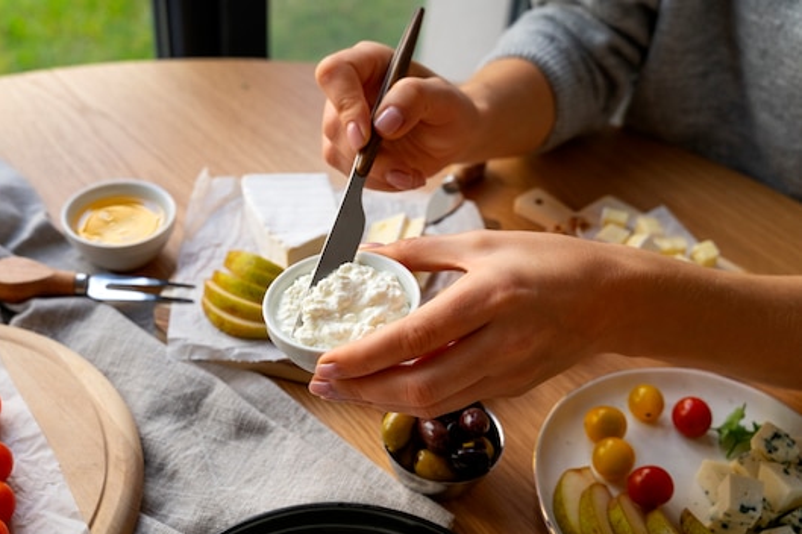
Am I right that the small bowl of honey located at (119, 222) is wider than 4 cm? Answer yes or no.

yes

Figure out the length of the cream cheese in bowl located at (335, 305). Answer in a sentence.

That's around 8.2 cm.

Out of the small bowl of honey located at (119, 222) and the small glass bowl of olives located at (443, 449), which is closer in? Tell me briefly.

Should be the small glass bowl of olives.

